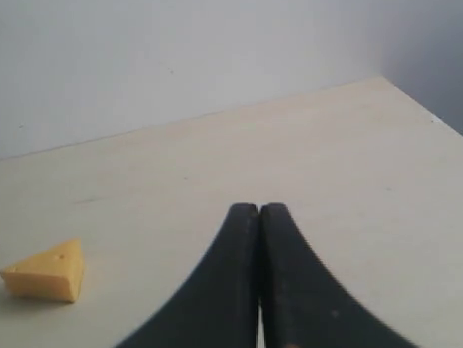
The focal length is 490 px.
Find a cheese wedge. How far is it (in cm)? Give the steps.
Position in the image: (51, 274)
Endpoints: (38, 254), (57, 300)
Size in the image = √((57 − 38)² + (300 − 254)²) = 50 px
True size ≈ 4.5 cm
Depth = focal length × true size / size in the image = 490 × 4.5 / 50 = 44.1 cm
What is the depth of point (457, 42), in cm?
77.6
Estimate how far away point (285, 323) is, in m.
0.070
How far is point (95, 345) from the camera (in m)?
0.407
